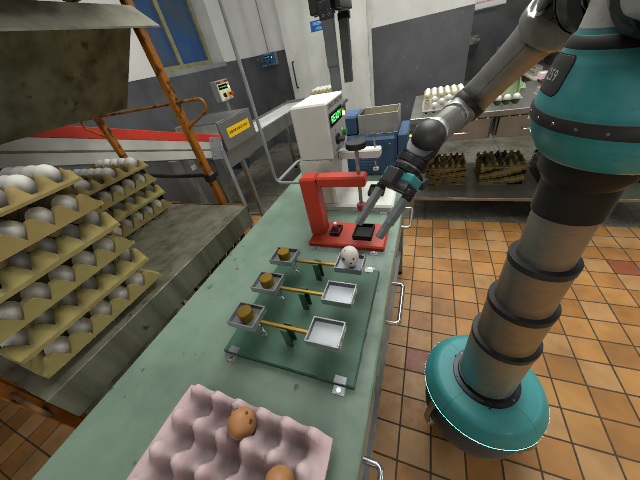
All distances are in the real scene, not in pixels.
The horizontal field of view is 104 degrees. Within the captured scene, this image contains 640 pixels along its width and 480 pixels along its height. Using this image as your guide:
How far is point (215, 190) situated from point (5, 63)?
572 millimetres

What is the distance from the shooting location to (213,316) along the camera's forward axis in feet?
2.147

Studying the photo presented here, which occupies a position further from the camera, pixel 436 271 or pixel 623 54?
pixel 436 271

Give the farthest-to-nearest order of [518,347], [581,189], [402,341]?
1. [402,341]
2. [518,347]
3. [581,189]

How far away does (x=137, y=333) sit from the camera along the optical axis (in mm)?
645

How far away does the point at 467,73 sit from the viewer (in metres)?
6.360

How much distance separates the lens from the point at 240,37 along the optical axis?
384.7 centimetres

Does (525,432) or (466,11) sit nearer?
(525,432)

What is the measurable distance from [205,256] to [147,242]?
27.0 cm

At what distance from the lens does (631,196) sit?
1645mm

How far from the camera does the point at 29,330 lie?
493 millimetres

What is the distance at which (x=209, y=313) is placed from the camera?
66.5 cm

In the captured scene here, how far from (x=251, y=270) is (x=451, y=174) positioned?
194.5cm

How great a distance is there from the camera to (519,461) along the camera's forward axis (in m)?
0.946

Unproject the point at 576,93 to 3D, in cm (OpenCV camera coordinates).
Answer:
(31.5, -18.0, 30.6)

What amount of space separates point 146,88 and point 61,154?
2144 millimetres

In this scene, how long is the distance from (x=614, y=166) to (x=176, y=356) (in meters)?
0.831

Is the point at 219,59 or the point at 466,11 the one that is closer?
the point at 466,11

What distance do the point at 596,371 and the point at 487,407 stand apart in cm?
80.8

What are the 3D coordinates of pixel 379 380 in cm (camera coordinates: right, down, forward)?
(25.0, 59.0, 104.8)

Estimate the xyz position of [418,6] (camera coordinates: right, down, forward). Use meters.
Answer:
(1.246, -2.954, 3.156)

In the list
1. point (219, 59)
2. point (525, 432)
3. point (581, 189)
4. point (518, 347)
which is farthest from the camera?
point (219, 59)

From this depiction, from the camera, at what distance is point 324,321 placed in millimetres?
489
